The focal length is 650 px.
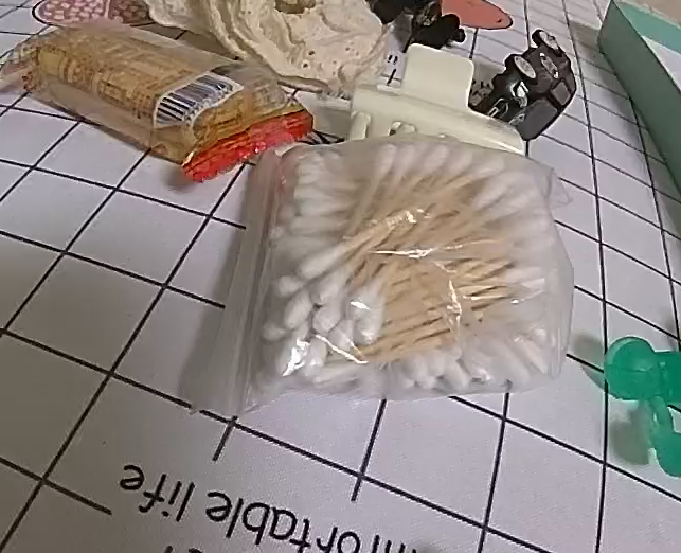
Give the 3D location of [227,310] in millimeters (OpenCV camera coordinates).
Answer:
(-29, 9, 163)

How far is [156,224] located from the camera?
18.3cm

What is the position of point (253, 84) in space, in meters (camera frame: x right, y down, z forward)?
(-0.025, -0.062, 0.204)

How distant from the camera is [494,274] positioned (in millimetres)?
154

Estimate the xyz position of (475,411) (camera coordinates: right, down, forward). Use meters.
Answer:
(0.034, 0.031, 0.156)

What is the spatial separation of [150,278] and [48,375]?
40mm

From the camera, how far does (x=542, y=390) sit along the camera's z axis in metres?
0.165

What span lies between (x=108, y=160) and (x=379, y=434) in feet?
0.414

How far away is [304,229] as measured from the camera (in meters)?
0.152

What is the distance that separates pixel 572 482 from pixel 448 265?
0.060 m

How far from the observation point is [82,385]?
139mm

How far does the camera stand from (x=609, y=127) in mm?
293

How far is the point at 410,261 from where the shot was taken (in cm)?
14.9

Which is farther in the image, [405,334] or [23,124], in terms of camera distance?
[23,124]

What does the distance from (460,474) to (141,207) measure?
0.117 meters

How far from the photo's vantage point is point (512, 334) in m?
0.152

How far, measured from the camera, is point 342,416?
0.480ft

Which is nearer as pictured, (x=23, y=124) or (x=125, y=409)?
(x=125, y=409)

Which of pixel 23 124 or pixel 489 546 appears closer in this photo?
pixel 489 546

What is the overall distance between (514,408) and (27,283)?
131mm
